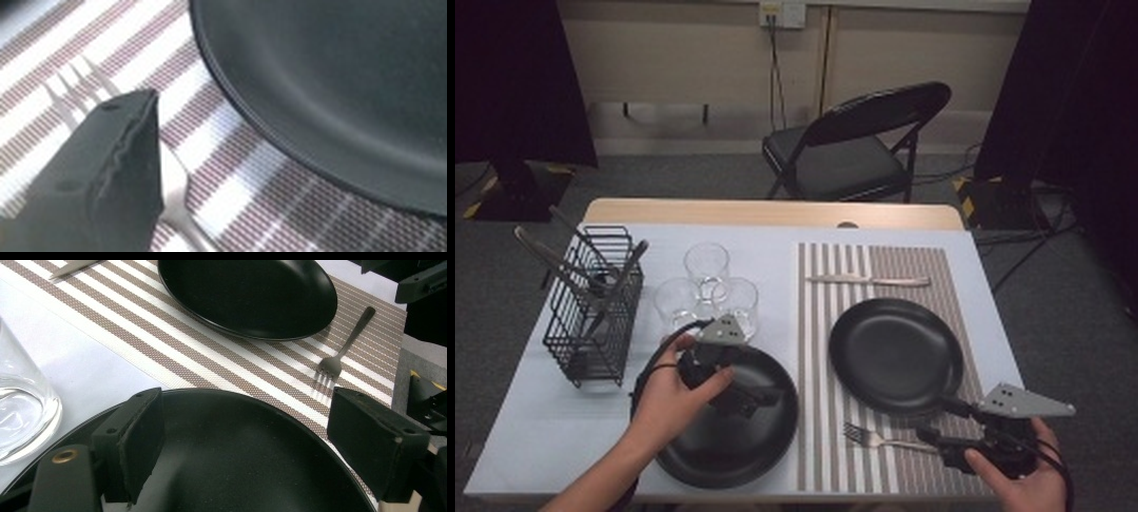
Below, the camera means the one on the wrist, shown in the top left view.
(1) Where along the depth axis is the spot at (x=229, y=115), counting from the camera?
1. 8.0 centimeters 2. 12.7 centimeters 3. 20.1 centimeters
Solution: 3.
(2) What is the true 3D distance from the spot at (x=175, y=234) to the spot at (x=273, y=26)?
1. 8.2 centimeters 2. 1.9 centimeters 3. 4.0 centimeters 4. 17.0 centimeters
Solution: 1.
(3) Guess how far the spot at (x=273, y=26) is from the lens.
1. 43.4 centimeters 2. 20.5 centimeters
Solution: 2.
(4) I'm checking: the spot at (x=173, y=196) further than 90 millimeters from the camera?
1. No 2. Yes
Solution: 2.
